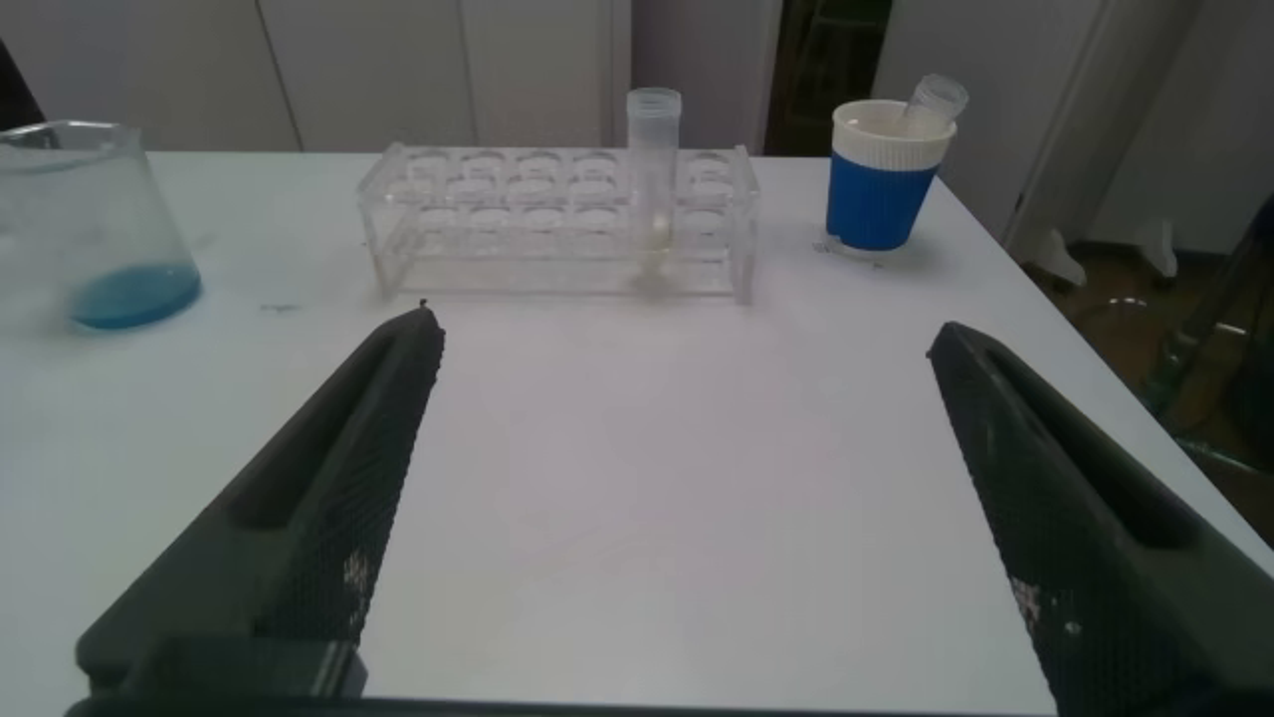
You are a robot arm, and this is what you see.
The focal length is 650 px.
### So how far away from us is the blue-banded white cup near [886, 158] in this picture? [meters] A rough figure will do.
0.41

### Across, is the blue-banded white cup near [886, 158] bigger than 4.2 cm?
Yes.

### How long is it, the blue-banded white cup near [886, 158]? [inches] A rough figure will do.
4

